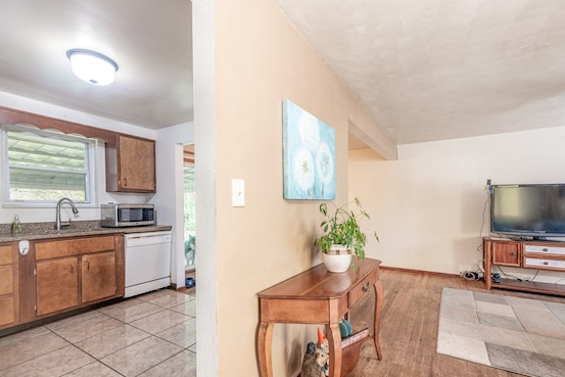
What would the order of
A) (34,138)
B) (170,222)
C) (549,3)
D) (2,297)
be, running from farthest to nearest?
(170,222)
(34,138)
(2,297)
(549,3)

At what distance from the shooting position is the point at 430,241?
4754mm

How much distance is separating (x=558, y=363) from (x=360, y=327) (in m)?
1.48

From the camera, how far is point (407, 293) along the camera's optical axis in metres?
3.73

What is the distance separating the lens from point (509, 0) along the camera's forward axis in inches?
61.1

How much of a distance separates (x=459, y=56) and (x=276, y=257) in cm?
201

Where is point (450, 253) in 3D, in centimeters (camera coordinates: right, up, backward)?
(279, -109, -459)

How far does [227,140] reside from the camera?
49.6 inches

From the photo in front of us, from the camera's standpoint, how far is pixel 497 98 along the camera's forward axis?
290 centimetres

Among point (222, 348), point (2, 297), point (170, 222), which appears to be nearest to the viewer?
point (222, 348)

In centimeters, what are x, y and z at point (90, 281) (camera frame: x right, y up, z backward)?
(-214, -104, -306)

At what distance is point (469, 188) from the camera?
4.47 metres

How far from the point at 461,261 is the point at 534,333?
79.1 inches

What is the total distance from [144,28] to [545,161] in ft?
17.2

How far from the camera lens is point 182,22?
1837 mm

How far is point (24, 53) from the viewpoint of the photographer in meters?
2.14

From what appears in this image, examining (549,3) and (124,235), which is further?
(124,235)

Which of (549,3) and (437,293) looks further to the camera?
(437,293)

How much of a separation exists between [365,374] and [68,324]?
2900 millimetres

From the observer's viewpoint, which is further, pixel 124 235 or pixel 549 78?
pixel 124 235

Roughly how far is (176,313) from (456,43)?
3.57m

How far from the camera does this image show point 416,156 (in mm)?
4917

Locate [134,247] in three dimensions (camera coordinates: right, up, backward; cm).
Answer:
(-191, -77, -354)
